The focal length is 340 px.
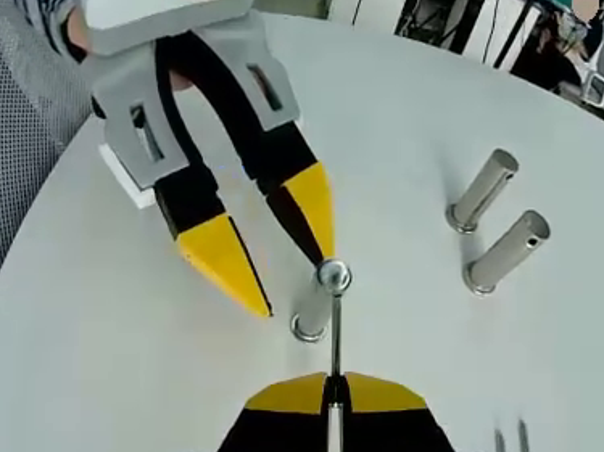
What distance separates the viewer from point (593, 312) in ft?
0.64

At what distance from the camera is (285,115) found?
0.470 feet

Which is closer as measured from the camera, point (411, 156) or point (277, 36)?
point (411, 156)

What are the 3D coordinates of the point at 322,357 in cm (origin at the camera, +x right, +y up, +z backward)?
(1.0, -6.6, -16.2)

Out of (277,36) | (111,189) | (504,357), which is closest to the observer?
(504,357)

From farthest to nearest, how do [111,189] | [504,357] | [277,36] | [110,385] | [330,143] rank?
1. [277,36]
2. [330,143]
3. [111,189]
4. [504,357]
5. [110,385]

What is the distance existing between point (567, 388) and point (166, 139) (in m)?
0.28

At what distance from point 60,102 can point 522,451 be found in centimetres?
42.0

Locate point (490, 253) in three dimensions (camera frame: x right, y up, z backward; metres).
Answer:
(0.112, -0.016, -0.180)

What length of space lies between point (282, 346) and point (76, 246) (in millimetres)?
137

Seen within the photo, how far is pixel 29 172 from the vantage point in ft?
0.67

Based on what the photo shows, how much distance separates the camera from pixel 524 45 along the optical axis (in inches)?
62.10

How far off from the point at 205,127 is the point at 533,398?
0.30 metres

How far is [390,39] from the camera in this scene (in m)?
0.41

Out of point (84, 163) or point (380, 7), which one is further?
point (380, 7)

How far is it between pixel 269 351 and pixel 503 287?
159 mm

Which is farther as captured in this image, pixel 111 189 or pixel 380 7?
pixel 380 7

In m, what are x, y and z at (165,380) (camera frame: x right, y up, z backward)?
(-0.067, -0.075, -0.143)

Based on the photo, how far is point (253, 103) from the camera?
0.453ft

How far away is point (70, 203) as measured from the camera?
0.627ft

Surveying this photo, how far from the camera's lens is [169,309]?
16.5cm

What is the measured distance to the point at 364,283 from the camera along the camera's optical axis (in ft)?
0.62

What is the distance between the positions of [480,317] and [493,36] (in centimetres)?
200.6
